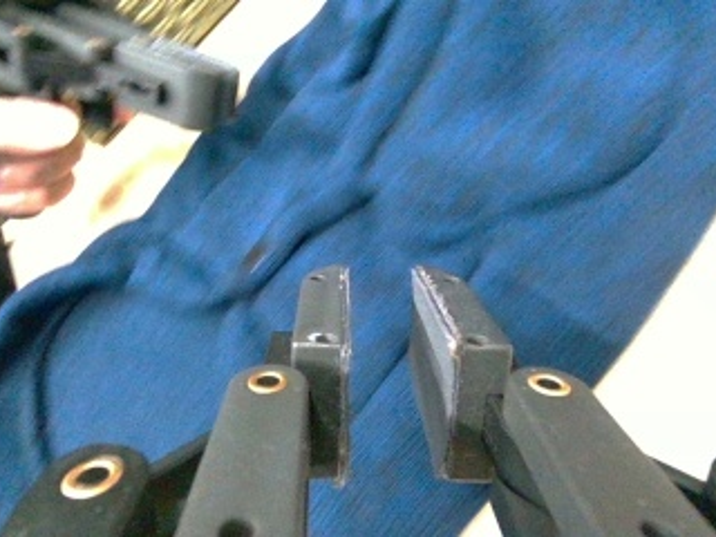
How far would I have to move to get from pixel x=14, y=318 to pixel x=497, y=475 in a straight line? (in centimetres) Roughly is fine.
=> Roughly 24 cm
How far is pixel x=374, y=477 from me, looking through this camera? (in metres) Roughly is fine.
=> Roughly 0.14 m
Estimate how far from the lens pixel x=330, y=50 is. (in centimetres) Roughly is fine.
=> Roughly 24 cm
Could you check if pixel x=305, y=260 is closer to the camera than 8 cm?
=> No
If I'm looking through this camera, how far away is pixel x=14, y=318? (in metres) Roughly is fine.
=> Roughly 0.23 m
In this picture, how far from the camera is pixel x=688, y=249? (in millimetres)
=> Roughly 130 mm
